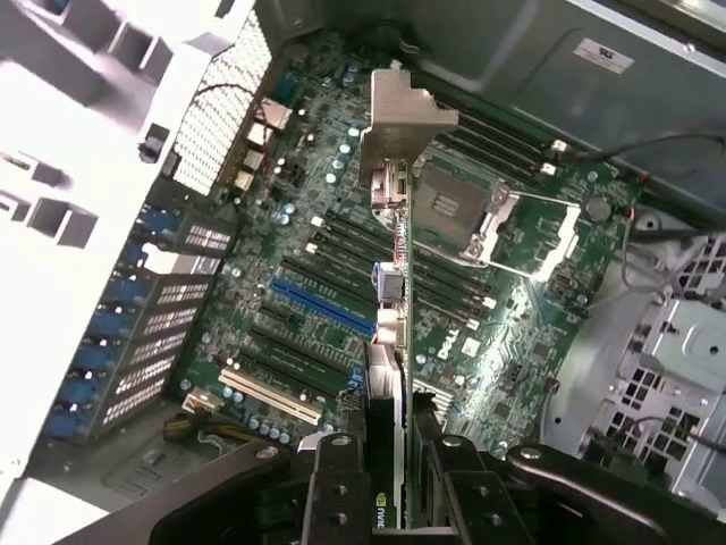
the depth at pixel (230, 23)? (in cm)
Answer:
22.8
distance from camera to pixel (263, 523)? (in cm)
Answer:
9.5
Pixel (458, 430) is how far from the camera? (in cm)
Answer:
36.3
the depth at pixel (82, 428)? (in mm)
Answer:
253
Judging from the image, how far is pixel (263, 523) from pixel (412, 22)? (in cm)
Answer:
32.4
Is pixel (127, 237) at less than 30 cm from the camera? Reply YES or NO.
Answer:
YES
